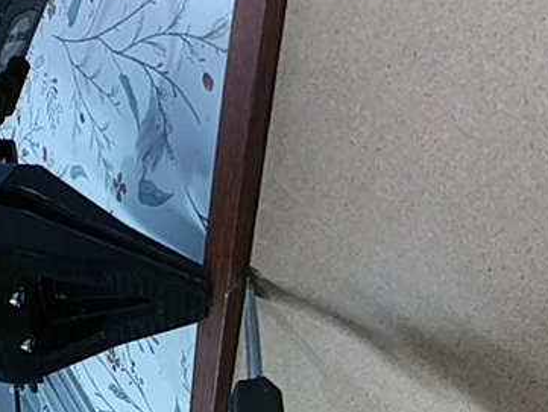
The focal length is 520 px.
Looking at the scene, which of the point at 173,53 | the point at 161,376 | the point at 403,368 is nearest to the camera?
the point at 403,368

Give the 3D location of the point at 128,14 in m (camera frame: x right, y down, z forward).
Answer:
(-0.069, -0.094, 0.234)

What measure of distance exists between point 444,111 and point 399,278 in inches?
1.65

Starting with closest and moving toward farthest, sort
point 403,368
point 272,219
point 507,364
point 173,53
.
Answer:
1. point 507,364
2. point 403,368
3. point 272,219
4. point 173,53

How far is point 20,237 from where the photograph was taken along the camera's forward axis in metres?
0.143

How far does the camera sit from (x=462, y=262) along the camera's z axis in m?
0.111

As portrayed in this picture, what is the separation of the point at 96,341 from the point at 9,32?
0.341ft

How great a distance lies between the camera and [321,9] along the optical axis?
0.444 feet

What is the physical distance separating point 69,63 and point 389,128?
0.797 feet

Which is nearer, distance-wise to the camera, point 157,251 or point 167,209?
point 157,251

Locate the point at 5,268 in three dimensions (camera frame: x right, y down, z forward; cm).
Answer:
(-8.1, 1.7, 14.1)

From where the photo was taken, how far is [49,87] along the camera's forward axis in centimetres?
33.0

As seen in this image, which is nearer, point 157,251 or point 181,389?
point 157,251

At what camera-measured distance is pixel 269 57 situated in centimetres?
15.0

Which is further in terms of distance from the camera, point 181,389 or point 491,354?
point 181,389

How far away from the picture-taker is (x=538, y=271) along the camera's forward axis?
0.317 feet

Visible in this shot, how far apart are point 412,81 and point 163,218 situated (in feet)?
0.447

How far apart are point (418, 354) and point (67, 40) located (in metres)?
0.280

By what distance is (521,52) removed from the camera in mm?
96

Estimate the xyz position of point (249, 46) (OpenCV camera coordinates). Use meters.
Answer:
(-0.007, -0.048, 0.152)

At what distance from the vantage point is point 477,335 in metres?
0.108

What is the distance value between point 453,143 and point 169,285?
0.320ft

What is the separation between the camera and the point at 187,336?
0.705ft
